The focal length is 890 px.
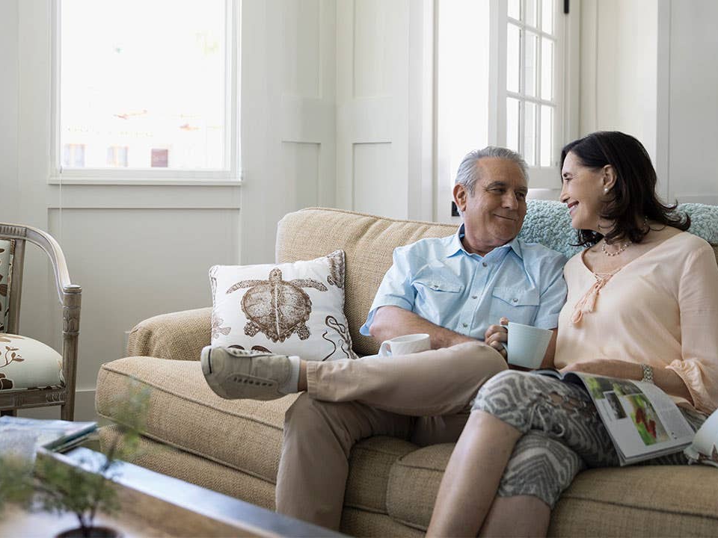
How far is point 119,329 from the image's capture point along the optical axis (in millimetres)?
3699

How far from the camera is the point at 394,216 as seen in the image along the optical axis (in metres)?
3.97

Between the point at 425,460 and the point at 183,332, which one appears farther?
the point at 183,332

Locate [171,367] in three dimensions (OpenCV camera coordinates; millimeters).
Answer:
(-505, 265, 2400)

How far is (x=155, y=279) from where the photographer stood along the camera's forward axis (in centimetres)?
376

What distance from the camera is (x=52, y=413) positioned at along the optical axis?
11.8 ft

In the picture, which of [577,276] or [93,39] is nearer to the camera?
[577,276]

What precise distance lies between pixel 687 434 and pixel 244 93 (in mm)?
2699

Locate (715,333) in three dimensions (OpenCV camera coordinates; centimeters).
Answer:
(73, 13, 181)

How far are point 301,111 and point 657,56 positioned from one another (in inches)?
73.0

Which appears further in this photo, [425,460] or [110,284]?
[110,284]

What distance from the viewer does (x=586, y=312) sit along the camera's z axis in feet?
6.56

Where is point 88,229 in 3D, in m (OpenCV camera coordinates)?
(-1.09, -0.16, 3.60)

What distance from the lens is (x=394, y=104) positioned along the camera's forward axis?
3903mm

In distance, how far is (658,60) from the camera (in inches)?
176

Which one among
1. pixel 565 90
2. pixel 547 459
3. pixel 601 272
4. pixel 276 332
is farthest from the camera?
pixel 565 90

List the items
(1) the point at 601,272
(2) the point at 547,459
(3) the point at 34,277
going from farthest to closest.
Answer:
1. (3) the point at 34,277
2. (1) the point at 601,272
3. (2) the point at 547,459

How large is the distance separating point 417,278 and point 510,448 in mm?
822

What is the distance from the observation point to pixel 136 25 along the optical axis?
3.77 metres

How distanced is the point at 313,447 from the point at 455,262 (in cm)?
74

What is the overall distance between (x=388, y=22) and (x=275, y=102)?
2.02ft

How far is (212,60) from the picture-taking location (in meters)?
3.92

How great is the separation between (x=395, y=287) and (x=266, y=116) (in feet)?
5.98
